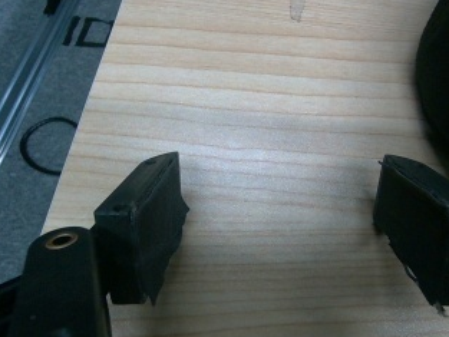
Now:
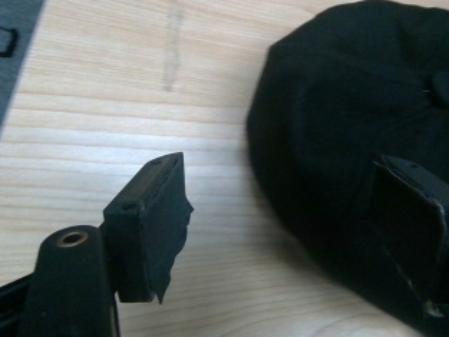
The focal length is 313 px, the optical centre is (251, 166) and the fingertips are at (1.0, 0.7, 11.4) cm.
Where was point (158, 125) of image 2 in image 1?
[286, 63]
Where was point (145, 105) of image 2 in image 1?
[267, 38]
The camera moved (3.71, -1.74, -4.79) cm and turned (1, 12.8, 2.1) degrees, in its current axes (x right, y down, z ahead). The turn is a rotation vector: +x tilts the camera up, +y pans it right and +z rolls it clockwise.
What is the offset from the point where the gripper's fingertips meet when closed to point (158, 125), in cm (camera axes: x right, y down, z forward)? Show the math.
In image 1: (286, 63)
Lens distortion: small
Corrected for the turn = (286, 63) rotated by (-1, -12.8, -2.1) degrees = (212, 69)
Parallax in y = 69 − 125 = -56 px
Pixels from centre = 69 − 166 = -97 px
Depth = (focal length × move down − pixels from centre × move ahead) / parallax = (313 × (-1.74) − (-97) × (-4.79)) / (-56) = (-544.62 − 464.63) / (-56) = -1009.25 / (-56) = 18.0 cm
Right of the camera = (x − centre x) × depth / focal length = (158 − 251) × 18.0 / 313 = -5.3 cm
Down from the camera = (y − centre y) × depth / focal length = (125 − 166) × 18.0 / 313 = -2.4 cm
Offset = (right, down, depth) − fingertips = (-5.3, -2.4, 18.0) − (1.0, 0.7, 11.4) = (-6.3, -3.1, 6.6) cm
Between the fingers? no
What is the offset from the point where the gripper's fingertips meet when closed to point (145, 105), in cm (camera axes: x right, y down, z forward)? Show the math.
In image 1: (267, 38)
Lens distortion: small
Corrected for the turn = (267, 38) rotated by (-1, -12.8, -2.1) degrees = (192, 43)
Parallax in y = 43 − 105 = -62 px
Pixels from centre = 43 − 166 = -123 px
Depth = (focal length × move down − pixels from centre × move ahead) / parallax = (313 × (-1.74) − (-123) × (-4.79)) / (-62) = (-544.62 − 589.17) / (-62) = -1133.79 / (-62) = 18.3 cm
Right of the camera = (x − centre x) × depth / focal length = (145 − 251) × 18.3 / 313 = -6.2 cm
Down from the camera = (y − centre y) × depth / focal length = (105 − 166) × 18.3 / 313 = -3.6 cm
Offset = (right, down, depth) − fingertips = (-6.2, -3.6, 18.3) − (1.0, 0.7, 11.4) = (-7.2, -4.3, 6.9) cm
Between the fingers? no
